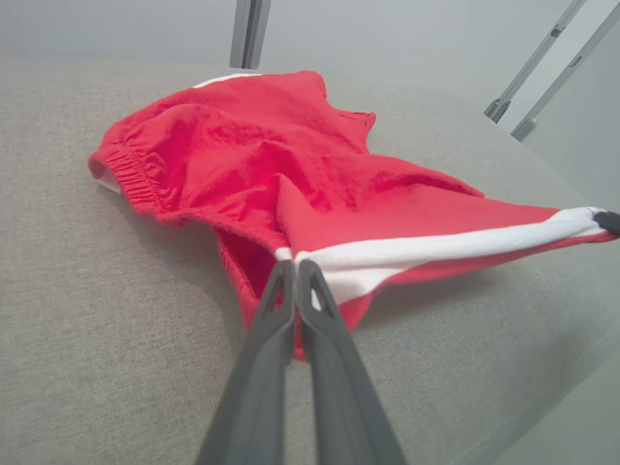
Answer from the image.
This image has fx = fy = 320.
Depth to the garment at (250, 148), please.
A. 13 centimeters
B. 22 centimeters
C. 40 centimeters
B.
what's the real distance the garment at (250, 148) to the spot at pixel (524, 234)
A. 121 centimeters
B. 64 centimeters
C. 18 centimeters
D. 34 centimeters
C.
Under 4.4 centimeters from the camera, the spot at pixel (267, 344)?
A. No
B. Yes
A.
